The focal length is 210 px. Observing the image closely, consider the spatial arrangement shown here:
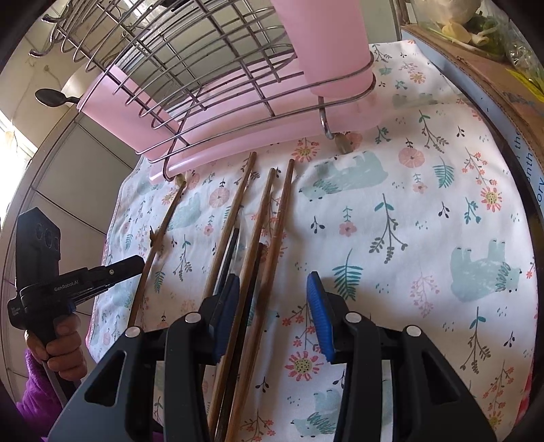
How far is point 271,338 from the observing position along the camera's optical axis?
0.396ft

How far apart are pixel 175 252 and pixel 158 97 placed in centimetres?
109.9

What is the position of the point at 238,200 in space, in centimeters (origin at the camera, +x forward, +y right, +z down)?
(17.4, -2.9, -2.0)

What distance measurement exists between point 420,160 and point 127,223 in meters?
0.357

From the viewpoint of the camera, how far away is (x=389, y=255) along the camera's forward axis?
0.113 meters

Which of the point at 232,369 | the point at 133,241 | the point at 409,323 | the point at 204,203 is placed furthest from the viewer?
the point at 133,241

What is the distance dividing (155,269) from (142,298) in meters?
0.037

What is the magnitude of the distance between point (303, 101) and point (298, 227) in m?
0.100

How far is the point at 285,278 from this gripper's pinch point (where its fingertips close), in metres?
0.010

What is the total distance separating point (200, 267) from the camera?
172 millimetres

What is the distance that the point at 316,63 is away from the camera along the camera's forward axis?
0.348 feet

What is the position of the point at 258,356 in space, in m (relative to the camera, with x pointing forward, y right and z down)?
(0.117, -0.009, 0.086)

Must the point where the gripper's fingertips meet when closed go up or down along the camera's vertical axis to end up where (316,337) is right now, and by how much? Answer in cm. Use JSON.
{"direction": "down", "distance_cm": 3.1}

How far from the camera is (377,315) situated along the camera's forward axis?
0.335 feet

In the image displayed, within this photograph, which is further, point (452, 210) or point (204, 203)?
point (204, 203)

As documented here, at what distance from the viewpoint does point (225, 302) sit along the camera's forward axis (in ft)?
0.301

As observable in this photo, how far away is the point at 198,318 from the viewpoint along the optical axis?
2.99 inches

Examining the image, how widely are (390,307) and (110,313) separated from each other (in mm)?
309

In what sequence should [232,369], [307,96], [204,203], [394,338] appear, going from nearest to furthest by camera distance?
[394,338] < [232,369] < [307,96] < [204,203]

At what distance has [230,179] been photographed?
19.3 cm

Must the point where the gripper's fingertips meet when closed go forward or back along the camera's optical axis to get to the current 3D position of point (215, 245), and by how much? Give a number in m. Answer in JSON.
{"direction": "forward", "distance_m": 0.045}

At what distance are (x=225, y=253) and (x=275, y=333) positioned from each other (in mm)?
71

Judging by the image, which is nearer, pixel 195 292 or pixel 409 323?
pixel 409 323

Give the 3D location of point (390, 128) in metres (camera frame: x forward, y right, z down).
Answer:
(0.146, 0.101, -0.083)

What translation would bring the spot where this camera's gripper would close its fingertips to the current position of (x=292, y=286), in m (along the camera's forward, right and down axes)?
(0.003, 0.011, 0.004)

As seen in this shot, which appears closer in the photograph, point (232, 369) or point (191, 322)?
point (191, 322)

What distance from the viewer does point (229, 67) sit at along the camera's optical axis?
0.733 metres
